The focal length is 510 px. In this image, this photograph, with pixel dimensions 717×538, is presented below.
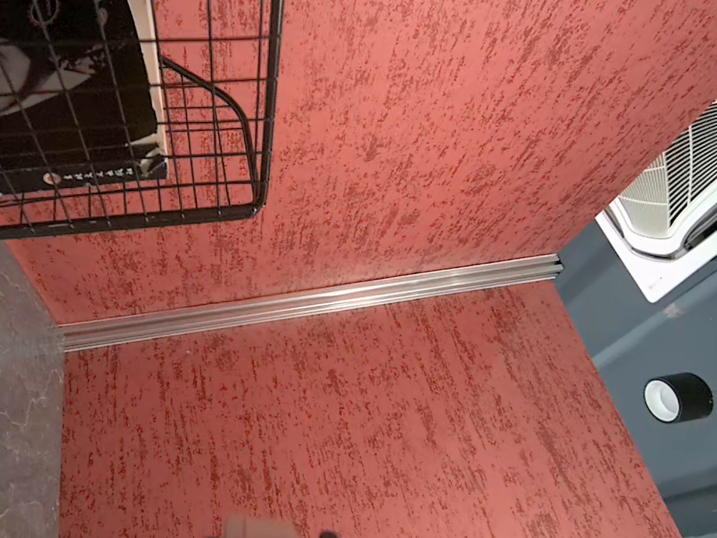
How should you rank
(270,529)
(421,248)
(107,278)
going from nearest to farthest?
(270,529) → (107,278) → (421,248)

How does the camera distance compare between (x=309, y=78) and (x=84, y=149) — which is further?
(x=309, y=78)

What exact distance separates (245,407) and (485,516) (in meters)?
0.41

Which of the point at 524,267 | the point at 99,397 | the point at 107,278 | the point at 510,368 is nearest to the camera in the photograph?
the point at 107,278

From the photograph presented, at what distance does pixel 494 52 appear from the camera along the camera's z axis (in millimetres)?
579

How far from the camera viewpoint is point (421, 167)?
28.11 inches

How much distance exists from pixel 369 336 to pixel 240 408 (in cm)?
26.4

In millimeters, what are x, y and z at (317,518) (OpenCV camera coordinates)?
(-68, 356, 776)

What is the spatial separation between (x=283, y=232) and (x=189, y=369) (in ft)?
0.96

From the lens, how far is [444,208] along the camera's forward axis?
2.694ft

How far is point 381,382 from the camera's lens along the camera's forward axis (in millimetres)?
910

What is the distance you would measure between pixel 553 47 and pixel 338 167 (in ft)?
0.86

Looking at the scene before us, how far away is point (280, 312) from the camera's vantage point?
915 millimetres

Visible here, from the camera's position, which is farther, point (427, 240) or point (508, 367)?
point (508, 367)

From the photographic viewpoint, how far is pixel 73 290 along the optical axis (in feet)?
2.35

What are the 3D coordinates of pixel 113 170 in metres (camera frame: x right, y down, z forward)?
(-0.095, -0.036, 0.183)

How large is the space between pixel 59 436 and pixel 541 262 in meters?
0.91

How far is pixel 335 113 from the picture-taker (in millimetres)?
583

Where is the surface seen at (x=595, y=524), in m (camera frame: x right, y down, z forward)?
(0.361, 0.375, 0.877)

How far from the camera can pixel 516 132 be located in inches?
27.92

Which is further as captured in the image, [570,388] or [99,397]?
[570,388]

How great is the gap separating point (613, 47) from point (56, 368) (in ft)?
2.67

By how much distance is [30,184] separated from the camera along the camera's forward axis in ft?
0.58
